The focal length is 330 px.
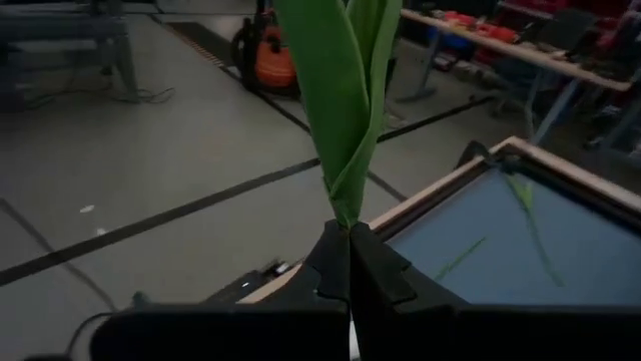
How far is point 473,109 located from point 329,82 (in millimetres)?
3708

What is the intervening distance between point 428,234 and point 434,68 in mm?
4310

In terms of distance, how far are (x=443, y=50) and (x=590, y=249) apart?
432.7 cm

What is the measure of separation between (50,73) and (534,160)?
317.8 cm

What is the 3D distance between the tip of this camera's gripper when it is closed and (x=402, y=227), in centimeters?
41.9

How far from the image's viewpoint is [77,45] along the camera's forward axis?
2.374 m

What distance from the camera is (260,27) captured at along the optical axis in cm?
265.3

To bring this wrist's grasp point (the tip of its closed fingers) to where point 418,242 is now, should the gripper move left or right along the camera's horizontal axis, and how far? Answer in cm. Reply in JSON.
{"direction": "right", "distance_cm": 13.6}

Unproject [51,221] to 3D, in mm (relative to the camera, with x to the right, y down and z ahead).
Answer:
(-1228, 170, 1454)

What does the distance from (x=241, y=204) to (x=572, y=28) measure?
3092mm

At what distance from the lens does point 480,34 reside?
99.75 inches

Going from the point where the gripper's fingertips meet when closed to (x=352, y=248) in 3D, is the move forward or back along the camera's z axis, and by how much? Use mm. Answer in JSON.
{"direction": "back", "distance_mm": 24}

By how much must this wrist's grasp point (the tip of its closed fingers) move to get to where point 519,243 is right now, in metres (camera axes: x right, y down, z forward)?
(0.316, 0.080, 0.423)

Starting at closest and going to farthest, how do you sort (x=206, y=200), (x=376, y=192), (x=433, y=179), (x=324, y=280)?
(x=324, y=280) < (x=206, y=200) < (x=376, y=192) < (x=433, y=179)

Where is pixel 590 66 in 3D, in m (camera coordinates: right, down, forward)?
(1.847, -0.804, 2.212)

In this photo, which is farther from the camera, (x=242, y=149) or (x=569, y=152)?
(x=569, y=152)

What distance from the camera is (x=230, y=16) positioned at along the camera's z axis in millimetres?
4402

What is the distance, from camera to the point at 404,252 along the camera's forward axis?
472 millimetres

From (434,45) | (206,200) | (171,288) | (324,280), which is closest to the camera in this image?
(324,280)

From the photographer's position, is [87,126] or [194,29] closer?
[87,126]

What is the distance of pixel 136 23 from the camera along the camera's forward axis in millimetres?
3717

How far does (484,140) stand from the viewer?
2819 millimetres

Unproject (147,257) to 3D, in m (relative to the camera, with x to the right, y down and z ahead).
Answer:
(-0.752, 0.317, 1.387)

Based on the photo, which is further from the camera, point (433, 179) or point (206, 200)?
point (433, 179)

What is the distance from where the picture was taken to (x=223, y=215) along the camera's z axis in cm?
165.1

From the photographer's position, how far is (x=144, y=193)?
1.683 metres

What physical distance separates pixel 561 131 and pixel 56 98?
420.7cm
